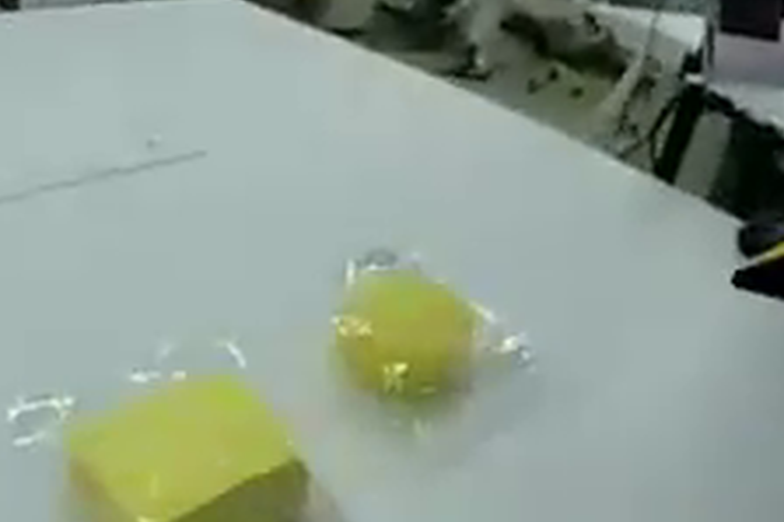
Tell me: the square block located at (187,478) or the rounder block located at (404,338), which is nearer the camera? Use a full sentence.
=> Of the square block located at (187,478) and the rounder block located at (404,338), nearest the camera position is the square block.
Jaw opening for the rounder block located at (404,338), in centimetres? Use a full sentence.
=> The true width of the rounder block located at (404,338) is 8.4 centimetres.
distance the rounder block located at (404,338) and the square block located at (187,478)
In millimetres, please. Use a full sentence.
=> The distance separating the rounder block located at (404,338) and the square block located at (187,478) is roughly 157 millimetres.
